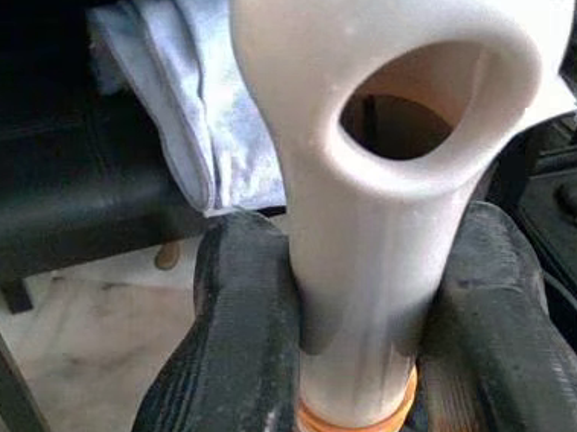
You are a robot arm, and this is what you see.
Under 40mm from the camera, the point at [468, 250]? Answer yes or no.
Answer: No
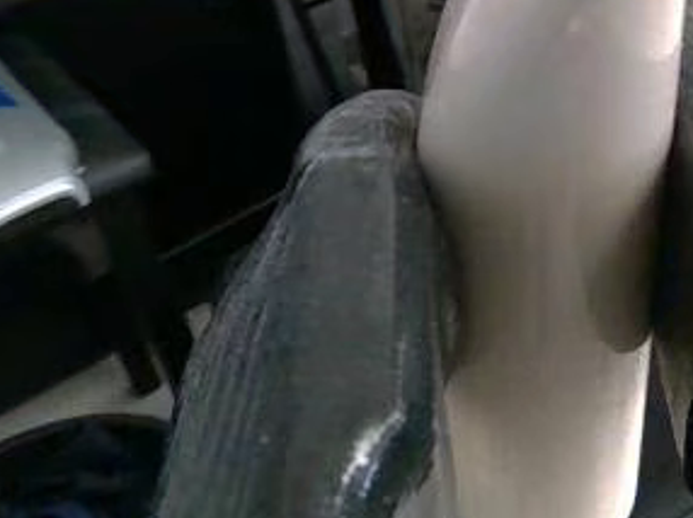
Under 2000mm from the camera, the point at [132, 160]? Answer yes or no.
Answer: Yes
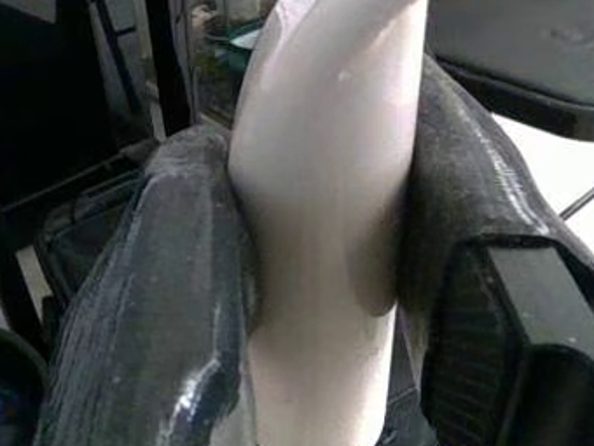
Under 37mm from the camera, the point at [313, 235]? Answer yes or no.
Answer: No
